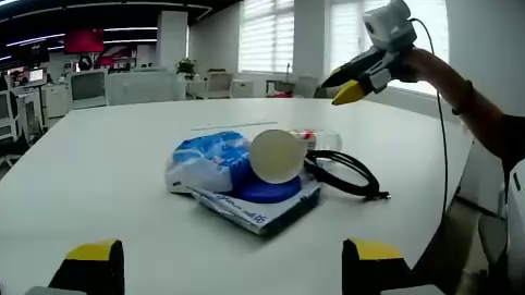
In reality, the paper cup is 3 inches wide.
